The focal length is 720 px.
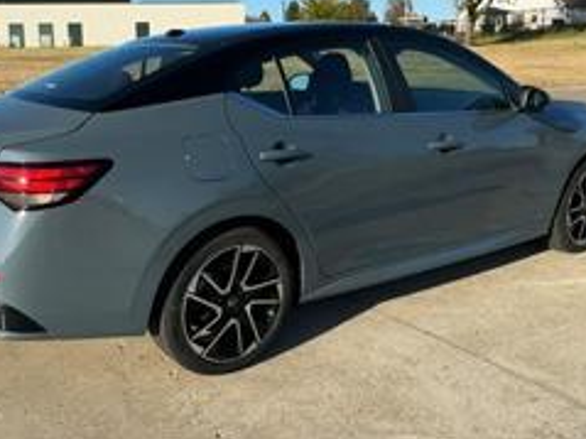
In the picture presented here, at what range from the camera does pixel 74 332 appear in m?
2.77

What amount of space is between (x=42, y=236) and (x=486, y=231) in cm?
261

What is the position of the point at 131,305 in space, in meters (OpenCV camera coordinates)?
(-0.65, 0.34, 2.83)

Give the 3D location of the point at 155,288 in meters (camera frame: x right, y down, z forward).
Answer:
(-0.56, 0.27, 2.86)

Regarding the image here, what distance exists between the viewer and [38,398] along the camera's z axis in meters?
2.93

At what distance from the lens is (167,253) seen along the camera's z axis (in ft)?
9.32

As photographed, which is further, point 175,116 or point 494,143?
point 494,143

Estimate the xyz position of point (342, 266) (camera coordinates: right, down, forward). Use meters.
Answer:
(0.21, 0.22, 3.53)

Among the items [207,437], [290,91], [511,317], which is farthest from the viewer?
[511,317]

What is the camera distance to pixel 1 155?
2539 mm

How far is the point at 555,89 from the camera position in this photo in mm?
17871

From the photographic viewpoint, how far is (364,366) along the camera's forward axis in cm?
334

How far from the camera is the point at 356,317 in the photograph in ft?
12.6

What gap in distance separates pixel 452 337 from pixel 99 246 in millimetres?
1831

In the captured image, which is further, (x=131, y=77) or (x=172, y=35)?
(x=172, y=35)

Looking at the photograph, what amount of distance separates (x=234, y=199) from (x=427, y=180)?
4.06 feet

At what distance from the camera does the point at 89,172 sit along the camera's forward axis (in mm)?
2604

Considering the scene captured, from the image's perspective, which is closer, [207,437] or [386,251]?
[207,437]

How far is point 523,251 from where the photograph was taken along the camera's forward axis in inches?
198

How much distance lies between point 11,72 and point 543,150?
22.9m

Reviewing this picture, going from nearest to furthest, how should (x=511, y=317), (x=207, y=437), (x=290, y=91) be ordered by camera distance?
(x=207, y=437)
(x=290, y=91)
(x=511, y=317)

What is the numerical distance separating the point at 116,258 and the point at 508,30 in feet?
224

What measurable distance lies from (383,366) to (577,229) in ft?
7.41
